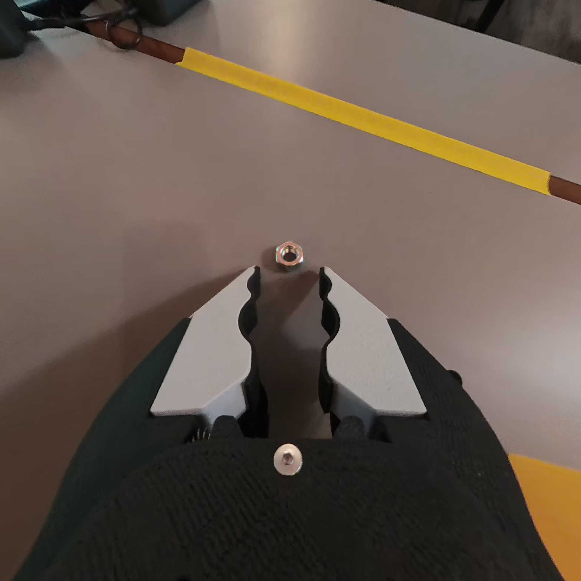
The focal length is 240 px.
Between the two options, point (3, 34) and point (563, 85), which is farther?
point (563, 85)

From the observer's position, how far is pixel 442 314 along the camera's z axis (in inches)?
6.14

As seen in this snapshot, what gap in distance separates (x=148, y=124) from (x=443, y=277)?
246 millimetres

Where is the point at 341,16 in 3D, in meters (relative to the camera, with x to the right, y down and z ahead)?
(0.051, -0.275, 0.245)

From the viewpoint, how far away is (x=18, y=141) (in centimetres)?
17.8

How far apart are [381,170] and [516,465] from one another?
0.650 feet

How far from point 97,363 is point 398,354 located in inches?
6.11

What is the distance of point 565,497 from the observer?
0.10m

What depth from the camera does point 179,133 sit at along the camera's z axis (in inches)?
7.44

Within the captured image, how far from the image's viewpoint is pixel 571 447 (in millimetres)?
135

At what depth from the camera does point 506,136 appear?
0.679 feet

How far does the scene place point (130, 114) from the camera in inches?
7.54

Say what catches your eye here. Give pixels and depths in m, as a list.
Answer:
- nut (288,256): 0.162 m
- grey table (126,188): 0.171 m

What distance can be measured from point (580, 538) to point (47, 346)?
0.25 metres

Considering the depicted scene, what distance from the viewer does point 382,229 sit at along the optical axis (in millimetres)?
173

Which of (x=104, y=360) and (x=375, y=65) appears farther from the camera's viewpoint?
(x=375, y=65)

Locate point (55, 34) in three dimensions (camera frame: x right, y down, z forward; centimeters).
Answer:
(-20.6, -22.4, 21.3)

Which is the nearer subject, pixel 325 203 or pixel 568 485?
pixel 568 485
